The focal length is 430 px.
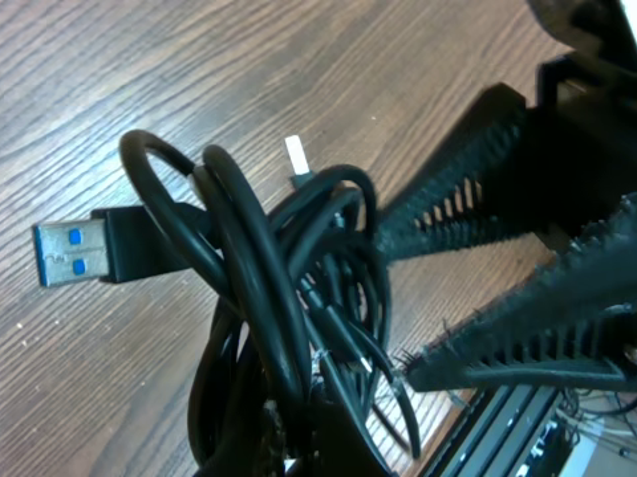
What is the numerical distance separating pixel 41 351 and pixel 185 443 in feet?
0.347

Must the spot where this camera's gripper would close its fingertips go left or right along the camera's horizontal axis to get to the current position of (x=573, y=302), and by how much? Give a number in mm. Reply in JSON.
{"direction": "right", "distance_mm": 68}

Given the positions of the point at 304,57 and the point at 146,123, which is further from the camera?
the point at 304,57

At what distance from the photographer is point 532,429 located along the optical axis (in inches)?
14.31

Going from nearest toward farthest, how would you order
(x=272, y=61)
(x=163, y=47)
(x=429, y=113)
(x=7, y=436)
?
(x=7, y=436), (x=163, y=47), (x=272, y=61), (x=429, y=113)

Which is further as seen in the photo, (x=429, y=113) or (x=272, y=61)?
(x=429, y=113)

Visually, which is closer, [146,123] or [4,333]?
[4,333]

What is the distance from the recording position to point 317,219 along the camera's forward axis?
0.124 meters

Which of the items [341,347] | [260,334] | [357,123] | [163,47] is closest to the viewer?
[260,334]

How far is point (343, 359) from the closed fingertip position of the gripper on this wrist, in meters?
0.054

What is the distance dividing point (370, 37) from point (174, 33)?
158 millimetres

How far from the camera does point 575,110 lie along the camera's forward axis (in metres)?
0.138

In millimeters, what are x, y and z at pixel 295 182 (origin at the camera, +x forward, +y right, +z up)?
(322, -18, 42)

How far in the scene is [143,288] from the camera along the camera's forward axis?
275mm

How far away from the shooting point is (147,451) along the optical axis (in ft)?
0.879

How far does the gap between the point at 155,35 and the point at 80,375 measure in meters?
0.230

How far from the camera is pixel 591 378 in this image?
13.0 cm

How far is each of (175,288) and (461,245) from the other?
0.615ft

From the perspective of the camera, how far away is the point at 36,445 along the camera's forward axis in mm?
245

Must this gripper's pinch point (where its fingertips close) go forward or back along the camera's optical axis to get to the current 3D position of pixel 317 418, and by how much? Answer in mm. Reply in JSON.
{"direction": "back", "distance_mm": 25}

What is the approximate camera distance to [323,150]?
1.092ft

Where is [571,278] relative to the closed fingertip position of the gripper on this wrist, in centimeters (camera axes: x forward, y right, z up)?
(1.3, 6.7, 2.4)

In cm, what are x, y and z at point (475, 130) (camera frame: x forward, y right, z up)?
(15.4, 5.5, 3.8)

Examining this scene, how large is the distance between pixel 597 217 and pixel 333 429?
0.422 ft

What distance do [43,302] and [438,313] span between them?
0.287m

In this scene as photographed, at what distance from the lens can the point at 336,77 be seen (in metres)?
0.343

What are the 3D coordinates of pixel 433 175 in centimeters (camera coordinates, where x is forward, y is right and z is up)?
(15.6, 4.1, 2.3)
